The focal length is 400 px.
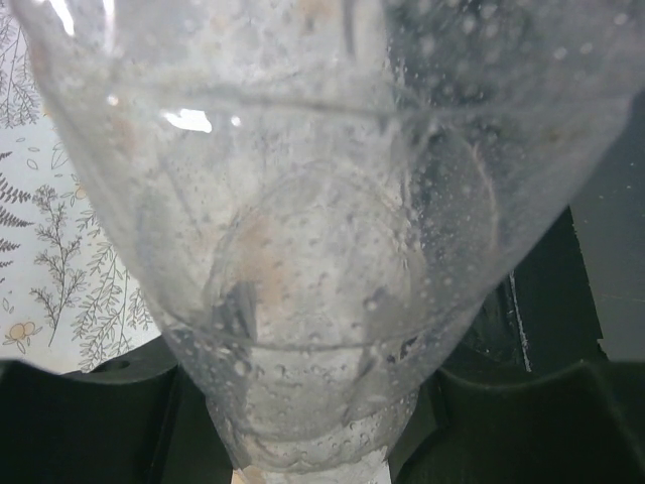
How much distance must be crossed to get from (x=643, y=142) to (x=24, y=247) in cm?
48.6

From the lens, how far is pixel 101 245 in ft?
0.928

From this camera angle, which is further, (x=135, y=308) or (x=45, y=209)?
(x=45, y=209)

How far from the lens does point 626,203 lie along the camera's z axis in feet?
0.985

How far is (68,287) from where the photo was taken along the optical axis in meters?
0.272

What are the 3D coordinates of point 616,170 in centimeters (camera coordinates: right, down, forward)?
(23.9, -5.9, 30.9)

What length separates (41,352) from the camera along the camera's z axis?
0.258 m

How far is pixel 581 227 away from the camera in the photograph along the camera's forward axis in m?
0.292

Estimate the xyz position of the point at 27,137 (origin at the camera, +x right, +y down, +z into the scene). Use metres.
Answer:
(-0.229, -0.086, 0.312)

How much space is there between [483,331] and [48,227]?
1.045ft

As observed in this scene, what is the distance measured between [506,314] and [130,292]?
0.854 feet

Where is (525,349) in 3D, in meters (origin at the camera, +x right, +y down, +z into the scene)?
(0.141, 0.069, 0.262)

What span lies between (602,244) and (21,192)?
0.436 m

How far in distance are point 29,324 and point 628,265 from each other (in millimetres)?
423

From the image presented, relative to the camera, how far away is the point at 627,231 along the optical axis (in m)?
0.293

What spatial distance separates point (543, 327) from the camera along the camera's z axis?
0.877 ft

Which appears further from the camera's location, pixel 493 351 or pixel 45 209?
pixel 45 209

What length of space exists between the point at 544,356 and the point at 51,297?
33.7 centimetres

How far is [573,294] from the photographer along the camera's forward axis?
0.902 ft

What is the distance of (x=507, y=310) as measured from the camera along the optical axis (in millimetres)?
272
